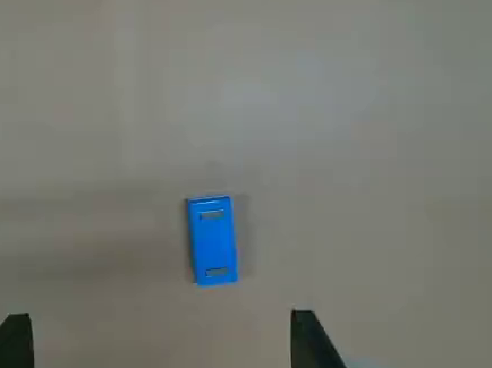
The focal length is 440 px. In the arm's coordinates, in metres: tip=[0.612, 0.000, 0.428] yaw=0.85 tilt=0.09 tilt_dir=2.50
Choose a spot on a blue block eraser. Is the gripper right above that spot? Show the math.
Blue block eraser: at (209, 212)
Going straight down, the gripper lands at: (186, 193)
Gap right in the picture ≈ 0.027 m
Gap up in the picture ≈ -0.020 m
Picture right, in the arm's axes = (cos(yaw), sin(yaw)) = (cos(0.85), sin(0.85)) = (0.660, 0.751)
Picture up, in the arm's axes = (-sin(yaw), cos(yaw)) = (-0.751, 0.660)
Move = gap right × picture right + gap up × picture up = 0.027 × (0.660, 0.751) + (-0.020) × (-0.751, 0.660) = (0.033, 0.007) m
New position = tip + move = (0.612, 0.000) + (0.033, 0.007) = (0.645, 0.007) m
Length of the move = √(0.033² + 0.007²) = 0.034 m
Lined up (within 0.02 m)? 0.034 ≥ 0.02, so no
